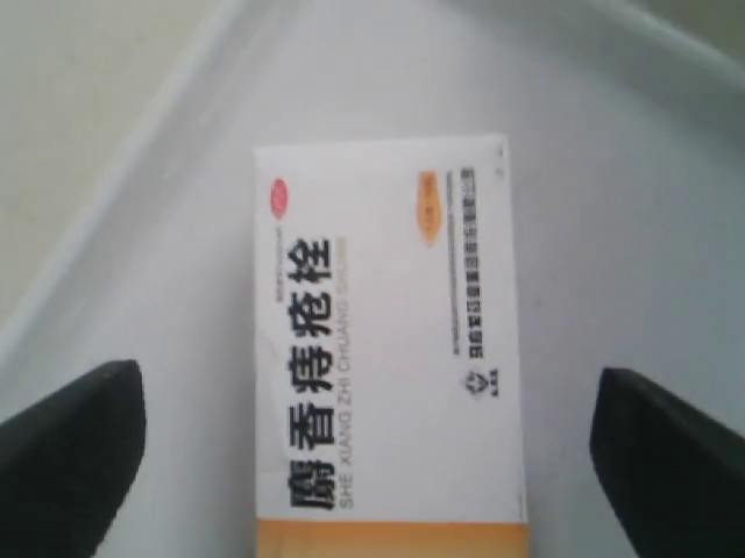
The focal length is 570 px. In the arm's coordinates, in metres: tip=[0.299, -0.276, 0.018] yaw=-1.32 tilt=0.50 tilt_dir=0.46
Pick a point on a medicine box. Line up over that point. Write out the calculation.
Medicine box: pixel (390, 337)
Where the gripper would land: (378, 405)
Gap right in the picture ~ 0.003 m
Gap up in the picture ~ 0.014 m
Picture right, in the arm's axes = (cos(yaw), sin(yaw)) = (cos(-1.32), sin(-1.32)) = (0.248, -0.969)
Picture up, in the arm's axes = (-sin(yaw), cos(yaw)) = (0.969, 0.248)
Move = gap right * picture right + gap up * picture up = 0.003 * (0.248, -0.969) + 0.014 * (0.969, 0.248) = (0.014, 0.001) m
Target = tip + move = (0.299, -0.276) + (0.014, 0.001) = (0.313, -0.275) m
Length of the move = sqrt(0.014**2 + 0.001**2) = 0.014 m
Lined up already (within 0.02 m)? 0.014 < 0.02, so yes
